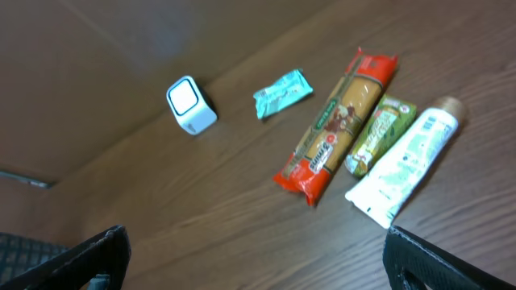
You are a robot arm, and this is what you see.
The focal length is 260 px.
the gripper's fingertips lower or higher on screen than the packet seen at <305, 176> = Lower
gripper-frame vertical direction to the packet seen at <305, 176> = Down
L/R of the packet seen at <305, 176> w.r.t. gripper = Right
